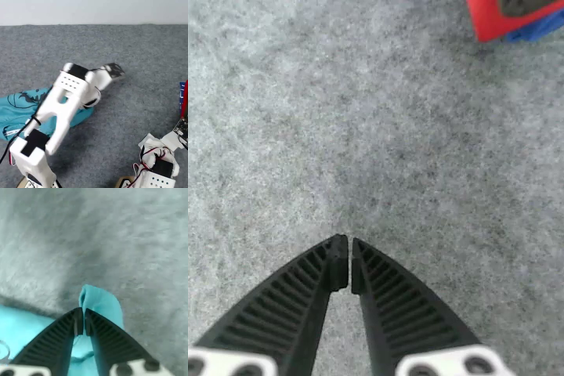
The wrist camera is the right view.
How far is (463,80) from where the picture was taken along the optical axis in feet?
0.407

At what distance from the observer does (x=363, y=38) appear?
0.132 metres

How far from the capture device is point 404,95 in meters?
0.129

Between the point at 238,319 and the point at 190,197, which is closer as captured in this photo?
the point at 238,319

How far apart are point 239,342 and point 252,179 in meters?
0.076

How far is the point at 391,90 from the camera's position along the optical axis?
0.130 meters

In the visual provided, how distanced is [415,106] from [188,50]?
10.0 centimetres

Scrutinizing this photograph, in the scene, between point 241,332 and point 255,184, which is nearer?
point 241,332

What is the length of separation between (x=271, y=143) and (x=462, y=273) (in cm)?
8.7

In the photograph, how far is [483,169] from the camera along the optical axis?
0.402 ft

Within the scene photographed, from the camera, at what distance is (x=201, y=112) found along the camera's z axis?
14.7cm

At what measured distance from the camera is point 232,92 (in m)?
0.144

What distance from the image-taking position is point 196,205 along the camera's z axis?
0.146 m

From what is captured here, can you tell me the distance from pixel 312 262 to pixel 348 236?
2.3 cm

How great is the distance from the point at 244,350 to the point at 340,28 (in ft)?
0.370

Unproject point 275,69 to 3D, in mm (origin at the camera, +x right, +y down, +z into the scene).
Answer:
(-40, -47, 140)

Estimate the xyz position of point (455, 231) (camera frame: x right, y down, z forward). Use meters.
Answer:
(0.027, 0.015, 0.124)

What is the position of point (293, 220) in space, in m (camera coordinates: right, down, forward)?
(-0.032, 0.013, 0.137)

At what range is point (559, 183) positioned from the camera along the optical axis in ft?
0.385
